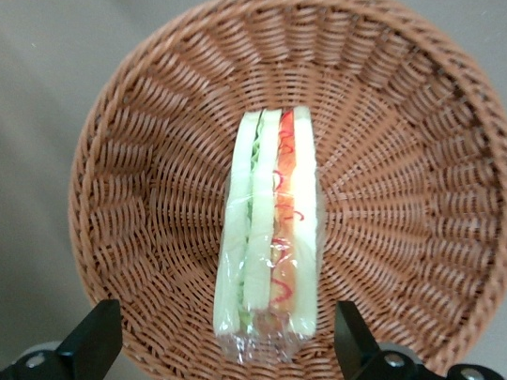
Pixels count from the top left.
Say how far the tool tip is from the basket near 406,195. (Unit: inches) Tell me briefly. The basket near 406,195 is 7 inches away.
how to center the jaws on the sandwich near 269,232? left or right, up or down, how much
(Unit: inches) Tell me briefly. 1 inch right and 1 inch up, then it's aligned.
